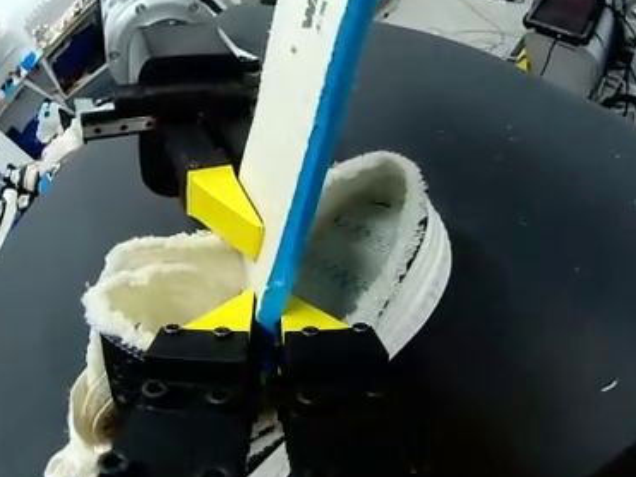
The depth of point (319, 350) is 0.088m.
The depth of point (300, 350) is 0.087m.
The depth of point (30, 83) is 2.731m.
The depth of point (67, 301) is 0.302m.
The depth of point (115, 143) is 0.414m.
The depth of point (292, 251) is 0.099m.
